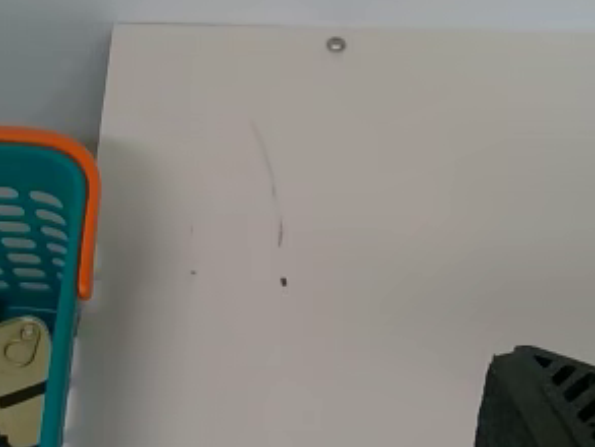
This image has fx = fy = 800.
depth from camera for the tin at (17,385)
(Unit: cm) The depth is 54.4 cm.
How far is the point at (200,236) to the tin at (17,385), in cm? They're about 17.5 cm apart.
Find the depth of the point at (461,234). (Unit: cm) Around 52.7 cm.
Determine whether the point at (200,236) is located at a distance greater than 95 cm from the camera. No.
